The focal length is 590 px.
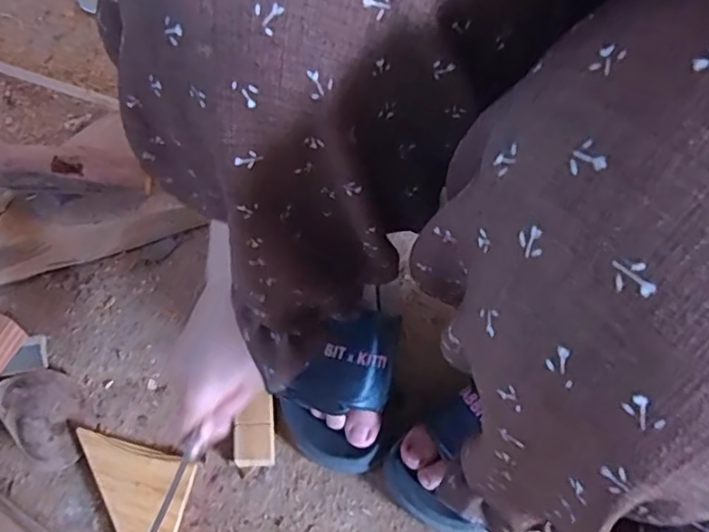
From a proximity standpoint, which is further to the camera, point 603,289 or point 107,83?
point 107,83

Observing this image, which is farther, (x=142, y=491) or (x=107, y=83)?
(x=107, y=83)

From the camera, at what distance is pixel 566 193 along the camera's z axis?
11.3 cm

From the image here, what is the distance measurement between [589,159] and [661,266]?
22 mm

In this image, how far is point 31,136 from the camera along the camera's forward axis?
68.8 cm

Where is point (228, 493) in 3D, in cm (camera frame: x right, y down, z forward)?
(-11.1, 19.8, 51.4)

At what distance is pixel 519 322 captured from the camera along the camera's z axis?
126 millimetres

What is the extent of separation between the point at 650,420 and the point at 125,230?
0.585 m

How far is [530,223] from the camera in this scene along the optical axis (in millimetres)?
119

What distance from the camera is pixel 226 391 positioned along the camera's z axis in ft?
1.319

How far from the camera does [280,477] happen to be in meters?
0.524

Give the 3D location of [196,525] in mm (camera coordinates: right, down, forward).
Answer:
(-136, 221, 500)

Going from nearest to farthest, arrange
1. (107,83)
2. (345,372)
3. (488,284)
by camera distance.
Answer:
1. (488,284)
2. (345,372)
3. (107,83)

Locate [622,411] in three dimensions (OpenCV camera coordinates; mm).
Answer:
(47, 26, 114)

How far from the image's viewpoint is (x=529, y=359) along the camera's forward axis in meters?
0.126

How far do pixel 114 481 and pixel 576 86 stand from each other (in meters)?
0.501

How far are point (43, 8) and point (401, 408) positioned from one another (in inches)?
29.25

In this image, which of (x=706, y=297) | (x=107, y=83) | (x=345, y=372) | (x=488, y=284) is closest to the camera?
(x=706, y=297)

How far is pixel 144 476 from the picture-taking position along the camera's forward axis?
0.503m

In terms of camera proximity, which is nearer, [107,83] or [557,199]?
[557,199]

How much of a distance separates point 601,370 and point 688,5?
0.069 m

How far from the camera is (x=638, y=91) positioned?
109 millimetres
